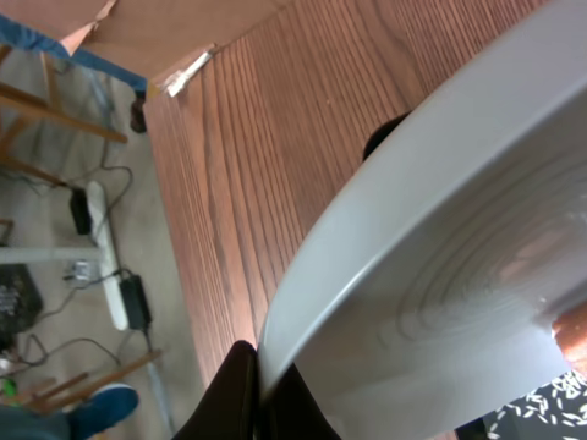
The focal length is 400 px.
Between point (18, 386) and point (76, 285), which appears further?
point (18, 386)

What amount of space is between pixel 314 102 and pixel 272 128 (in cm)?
4.4

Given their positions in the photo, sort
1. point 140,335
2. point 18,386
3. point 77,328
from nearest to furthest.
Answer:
1. point 140,335
2. point 77,328
3. point 18,386

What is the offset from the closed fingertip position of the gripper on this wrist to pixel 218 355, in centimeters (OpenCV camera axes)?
(-6.0, 9.0, 26.5)

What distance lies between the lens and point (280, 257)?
1.105 ft

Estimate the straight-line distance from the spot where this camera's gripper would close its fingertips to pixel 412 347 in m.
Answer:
0.07

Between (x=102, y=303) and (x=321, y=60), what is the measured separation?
1603 millimetres

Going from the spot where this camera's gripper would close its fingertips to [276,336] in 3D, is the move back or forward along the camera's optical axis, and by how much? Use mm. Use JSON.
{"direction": "back", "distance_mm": 20}

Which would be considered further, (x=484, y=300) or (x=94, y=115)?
(x=94, y=115)

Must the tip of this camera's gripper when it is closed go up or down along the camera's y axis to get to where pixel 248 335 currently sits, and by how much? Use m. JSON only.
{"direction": "down", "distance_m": 0.067}

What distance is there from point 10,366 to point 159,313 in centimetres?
111.3

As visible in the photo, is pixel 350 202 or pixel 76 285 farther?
pixel 76 285

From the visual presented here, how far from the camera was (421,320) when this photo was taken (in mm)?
136

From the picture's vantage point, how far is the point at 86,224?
5.518 ft

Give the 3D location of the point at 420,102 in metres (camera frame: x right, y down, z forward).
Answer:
(0.090, -0.085, 0.293)

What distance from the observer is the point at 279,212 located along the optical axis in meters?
0.34

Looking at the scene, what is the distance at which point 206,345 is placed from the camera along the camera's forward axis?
36.6 cm

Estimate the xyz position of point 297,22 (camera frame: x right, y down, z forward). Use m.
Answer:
(0.003, -0.169, 0.339)

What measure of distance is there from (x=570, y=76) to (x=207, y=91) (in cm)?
36.5

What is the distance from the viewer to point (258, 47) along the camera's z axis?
0.36 m

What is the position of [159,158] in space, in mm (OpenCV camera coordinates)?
(-140, -64, 404)

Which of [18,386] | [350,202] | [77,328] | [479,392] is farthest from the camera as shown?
[18,386]

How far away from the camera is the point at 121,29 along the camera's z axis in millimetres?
314

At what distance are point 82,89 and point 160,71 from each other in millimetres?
1660

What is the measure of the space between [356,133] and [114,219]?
1.52 metres

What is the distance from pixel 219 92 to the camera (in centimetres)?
37.4

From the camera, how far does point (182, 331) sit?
1400mm
